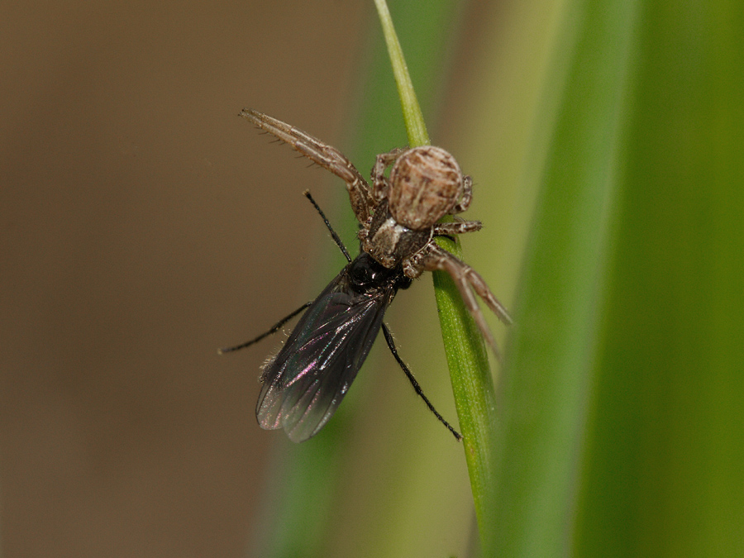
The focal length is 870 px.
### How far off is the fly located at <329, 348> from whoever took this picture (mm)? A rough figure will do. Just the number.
32

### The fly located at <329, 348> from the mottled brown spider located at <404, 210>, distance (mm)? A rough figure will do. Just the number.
6

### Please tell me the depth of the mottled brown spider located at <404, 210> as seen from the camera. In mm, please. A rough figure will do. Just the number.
31

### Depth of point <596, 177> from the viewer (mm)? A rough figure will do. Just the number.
19

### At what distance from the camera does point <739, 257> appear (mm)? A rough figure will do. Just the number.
19

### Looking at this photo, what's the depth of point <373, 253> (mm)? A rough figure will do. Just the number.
33

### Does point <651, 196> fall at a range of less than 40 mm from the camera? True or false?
True.

